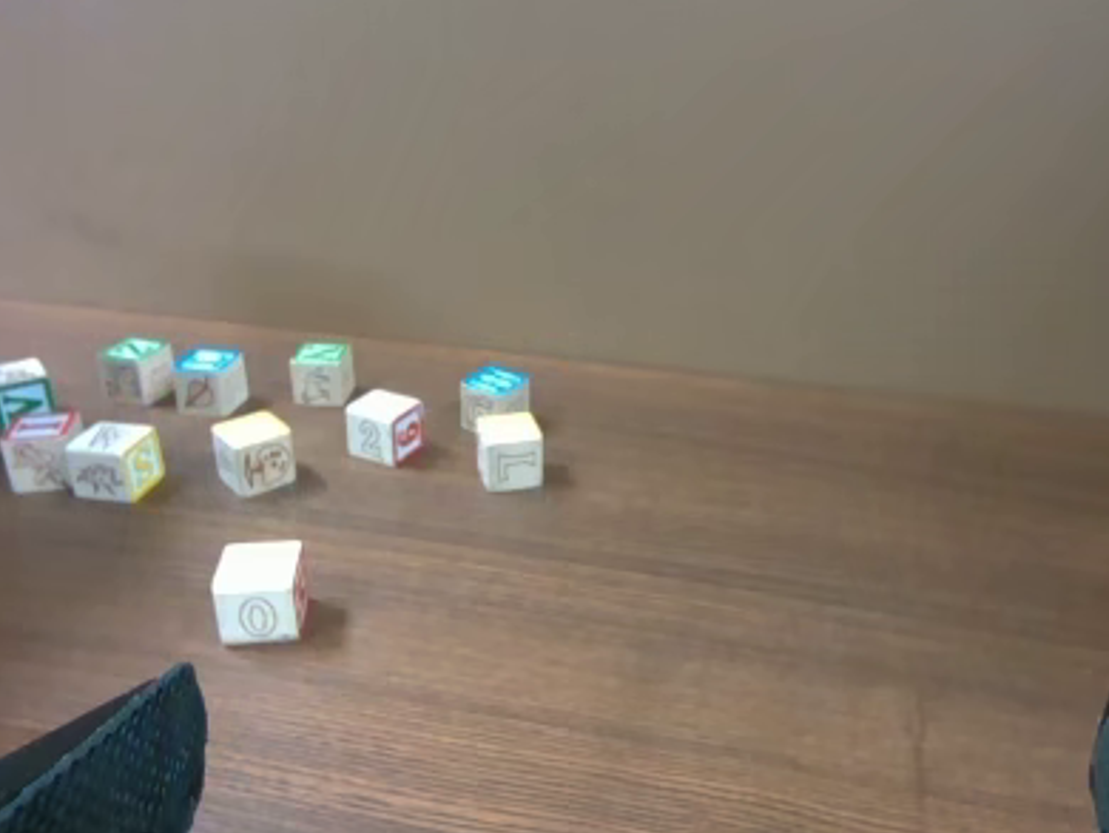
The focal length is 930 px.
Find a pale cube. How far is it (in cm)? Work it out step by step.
Pixel: (257, 584)
Opposite edges: (257, 545), (264, 641)
Size in the image = √((264 - 257)² + (641 - 545)²) = 96 px
Real size ≈ 3.8 cm
Depth = focal length · real size / size in the image = 930 · 3.8 / 96 = 36.8 cm
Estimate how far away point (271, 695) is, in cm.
34.6
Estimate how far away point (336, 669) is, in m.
0.359
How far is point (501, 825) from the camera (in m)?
0.300
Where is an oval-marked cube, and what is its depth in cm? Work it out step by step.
Pixel: (251, 442)
Opposite edges: (244, 416), (264, 490)
Size in the image = √((264 - 244)² + (490 - 416)²) = 77 px
Real size ≈ 3.9 cm
Depth = focal length · real size / size in the image = 930 · 3.9 / 77 = 47.1 cm
